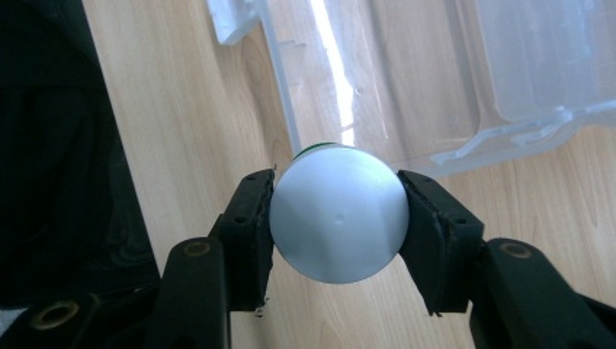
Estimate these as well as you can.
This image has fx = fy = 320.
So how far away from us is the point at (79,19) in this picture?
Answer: 0.327m
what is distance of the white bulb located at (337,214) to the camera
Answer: 0.087m
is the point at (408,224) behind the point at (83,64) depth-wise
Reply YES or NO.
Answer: NO
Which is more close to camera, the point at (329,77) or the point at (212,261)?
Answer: the point at (212,261)
